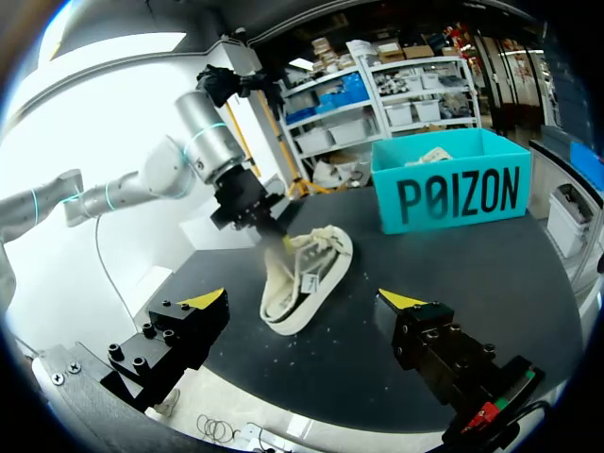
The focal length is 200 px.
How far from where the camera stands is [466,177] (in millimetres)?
288

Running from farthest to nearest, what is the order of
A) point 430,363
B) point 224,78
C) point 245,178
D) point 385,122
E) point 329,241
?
1. point 385,122
2. point 224,78
3. point 329,241
4. point 245,178
5. point 430,363

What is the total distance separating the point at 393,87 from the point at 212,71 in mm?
1750

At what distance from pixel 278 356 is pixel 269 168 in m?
2.373

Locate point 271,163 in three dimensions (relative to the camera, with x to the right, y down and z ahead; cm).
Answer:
(-41.1, -76.1, 241.8)

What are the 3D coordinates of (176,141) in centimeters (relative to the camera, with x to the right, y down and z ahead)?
(-23.0, -15.0, 28.4)

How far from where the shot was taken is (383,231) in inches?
17.76

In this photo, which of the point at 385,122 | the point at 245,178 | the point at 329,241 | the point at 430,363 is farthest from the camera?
the point at 385,122

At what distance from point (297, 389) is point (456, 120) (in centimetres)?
242.0

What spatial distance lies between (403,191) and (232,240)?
0.539m

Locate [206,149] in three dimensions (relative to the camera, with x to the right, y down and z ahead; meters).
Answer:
(-0.165, -0.126, 0.292)

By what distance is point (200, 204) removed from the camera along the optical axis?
165.3 cm

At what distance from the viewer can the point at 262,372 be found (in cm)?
25.7

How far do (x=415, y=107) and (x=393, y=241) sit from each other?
77.72 inches

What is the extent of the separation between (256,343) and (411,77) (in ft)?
7.884

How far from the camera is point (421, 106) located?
1525 mm

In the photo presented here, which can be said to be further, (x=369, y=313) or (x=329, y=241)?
(x=329, y=241)

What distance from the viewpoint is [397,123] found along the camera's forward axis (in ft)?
5.796

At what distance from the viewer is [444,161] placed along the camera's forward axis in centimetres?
29.4

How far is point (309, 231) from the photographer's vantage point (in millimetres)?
585

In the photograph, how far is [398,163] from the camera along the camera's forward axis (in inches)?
22.68

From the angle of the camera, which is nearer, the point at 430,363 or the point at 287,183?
the point at 430,363

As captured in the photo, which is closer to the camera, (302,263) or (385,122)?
(302,263)
